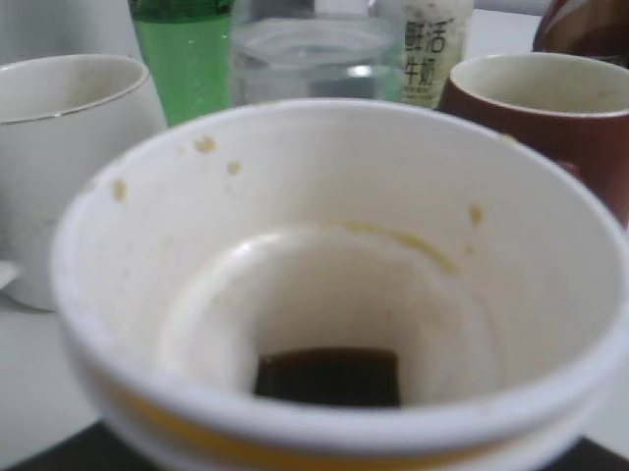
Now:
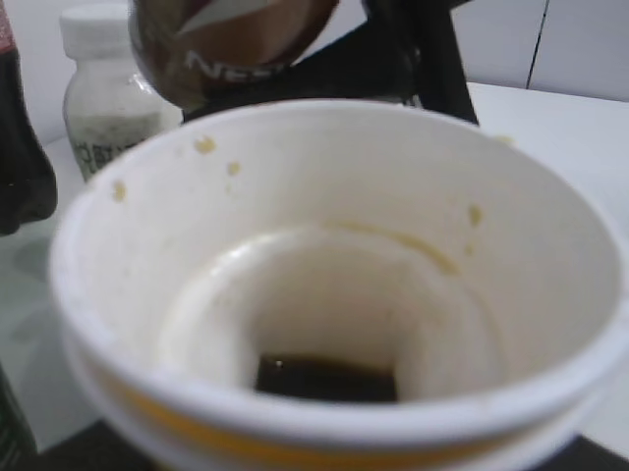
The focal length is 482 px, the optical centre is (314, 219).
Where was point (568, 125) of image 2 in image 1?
out of view
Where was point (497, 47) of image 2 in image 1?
out of view
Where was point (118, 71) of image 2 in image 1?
out of view
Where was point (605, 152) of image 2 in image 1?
out of view
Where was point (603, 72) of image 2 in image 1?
out of view
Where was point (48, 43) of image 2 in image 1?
out of view
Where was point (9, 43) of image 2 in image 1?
out of view
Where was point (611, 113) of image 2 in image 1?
out of view
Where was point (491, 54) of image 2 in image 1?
out of view
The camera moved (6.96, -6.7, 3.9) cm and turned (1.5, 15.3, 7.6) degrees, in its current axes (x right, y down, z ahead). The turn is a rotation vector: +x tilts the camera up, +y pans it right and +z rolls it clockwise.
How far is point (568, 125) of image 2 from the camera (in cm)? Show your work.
Match in image 1: out of view, so can't triangulate
Estimated depth: about 48.9 cm
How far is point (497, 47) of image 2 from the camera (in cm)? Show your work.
Match in image 1: out of view, so can't triangulate
Estimated depth: about 58.3 cm
